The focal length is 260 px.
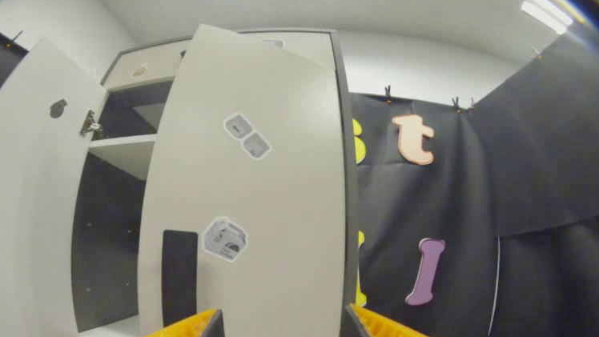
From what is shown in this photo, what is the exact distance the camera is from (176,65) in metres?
0.455

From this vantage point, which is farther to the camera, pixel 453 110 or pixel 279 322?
pixel 453 110

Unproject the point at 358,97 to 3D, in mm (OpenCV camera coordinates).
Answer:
(275, -383, 1144)

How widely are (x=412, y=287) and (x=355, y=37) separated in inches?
65.77

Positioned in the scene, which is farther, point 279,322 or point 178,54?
point 178,54

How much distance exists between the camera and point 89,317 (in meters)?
0.318

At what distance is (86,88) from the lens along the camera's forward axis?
14.01 inches

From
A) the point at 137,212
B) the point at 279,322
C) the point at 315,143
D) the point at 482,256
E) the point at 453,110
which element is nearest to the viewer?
the point at 279,322

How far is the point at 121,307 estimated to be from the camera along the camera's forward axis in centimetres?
44.7

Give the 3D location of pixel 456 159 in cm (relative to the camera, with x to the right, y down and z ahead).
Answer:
(67.7, -7.1, 97.2)

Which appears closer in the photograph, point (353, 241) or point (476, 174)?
point (353, 241)

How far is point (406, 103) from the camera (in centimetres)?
111.7

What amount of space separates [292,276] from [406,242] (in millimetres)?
693

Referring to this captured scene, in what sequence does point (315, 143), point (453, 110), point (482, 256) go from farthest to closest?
point (453, 110) > point (482, 256) > point (315, 143)

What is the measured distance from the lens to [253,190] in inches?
12.49

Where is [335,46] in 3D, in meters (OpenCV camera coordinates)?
(0.079, -0.295, 0.484)

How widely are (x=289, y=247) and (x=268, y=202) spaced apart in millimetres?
69

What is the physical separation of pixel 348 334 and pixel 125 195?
63.6cm

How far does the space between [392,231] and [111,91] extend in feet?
3.164

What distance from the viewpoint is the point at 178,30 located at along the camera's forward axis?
1605mm

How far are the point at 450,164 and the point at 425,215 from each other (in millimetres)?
285

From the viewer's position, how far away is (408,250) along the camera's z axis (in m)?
0.832

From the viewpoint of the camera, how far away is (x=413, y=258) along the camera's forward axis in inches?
32.40
